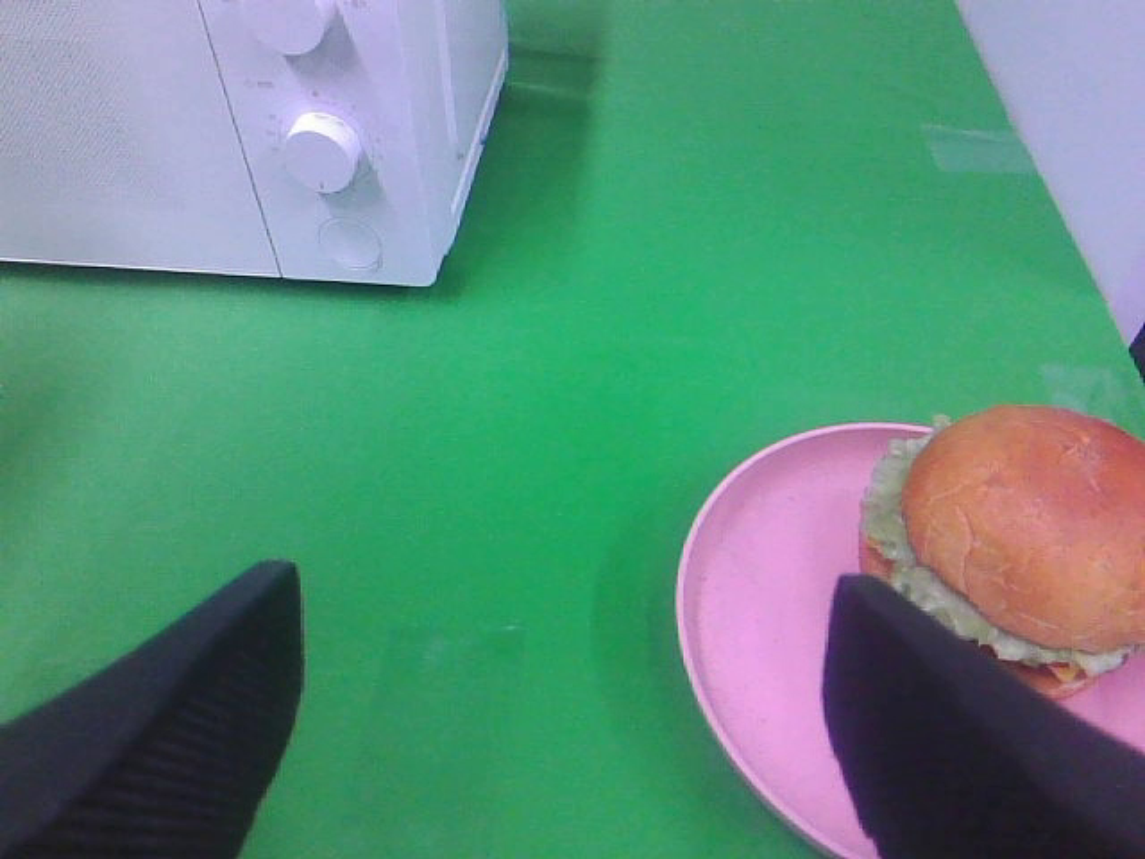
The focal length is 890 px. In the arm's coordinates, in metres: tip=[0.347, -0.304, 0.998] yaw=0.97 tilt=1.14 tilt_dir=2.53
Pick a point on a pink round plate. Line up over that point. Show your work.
Pink round plate: at (773, 537)
Going straight down, the gripper lands: below the picture
Offset right in the picture ~ 0.103 m
Offset up in the picture ~ 0.180 m
Picture right, in the arm's axes = (cos(yaw), sin(yaw)) = (cos(0.97), sin(0.97)) = (0.565, 0.825)
Picture up, in the arm's axes = (-sin(yaw), cos(yaw)) = (-0.825, 0.565)
Move = offset right * picture right + offset up * picture up = 0.103 * (0.565, 0.825) + 0.180 * (-0.825, 0.565) = (-0.090, 0.187) m
Goal = tip + move = (0.347, -0.304) + (-0.090, 0.187) = (0.257, -0.117) m
Distance to move = sqrt((-0.090)**2 + 0.187**2) = 0.208 m
Lined up to begin with (within 0.02 m)? 0.208 >= 0.02, so no
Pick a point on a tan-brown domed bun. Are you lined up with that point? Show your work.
Tan-brown domed bun: at (1024, 496)
Going straight down, the gripper lands: below the picture
Offset right in the picture ~ 0.169 m
Offset up in the picture ~ 0.137 m
Picture right, in the arm's axes = (cos(yaw), sin(yaw)) = (cos(0.97), sin(0.97)) = (0.565, 0.825)
Picture up, in the arm's axes = (-sin(yaw), cos(yaw)) = (-0.825, 0.565)
Move = offset right * picture right + offset up * picture up = 0.169 * (0.565, 0.825) + 0.137 * (-0.825, 0.565) = (-0.018, 0.217) m
Goal = tip + move = (0.347, -0.304) + (-0.018, 0.217) = (0.329, -0.087) m
Distance to move = sqrt((-0.018)**2 + 0.217**2) = 0.218 m
Lined up (within 0.02 m)? 0.218 >= 0.02, so no
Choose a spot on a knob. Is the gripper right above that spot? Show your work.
Knob: at (292, 27)
Going straight down, the gripper lands: below the picture
Offset right in the picture ~ -0.116 m
Offset up in the picture ~ 0.334 m
Picture right, in the arm's axes = (cos(yaw), sin(yaw)) = (cos(0.97), sin(0.97)) = (0.565, 0.825)
Picture up, in the arm's axes = (-sin(yaw), cos(yaw)) = (-0.825, 0.565)
Move = offset right * picture right + offset up * picture up = -0.116 * (0.565, 0.825) + 0.334 * (-0.825, 0.565) = (-0.341, 0.093) m
Goal = tip + move = (0.347, -0.304) + (-0.341, 0.093) = (0.006, -0.211) m
Distance to move = sqrt((-0.341)**2 + 0.093**2) = 0.353 m
Lined up (within 0.02 m)? 0.353 >= 0.02, so no
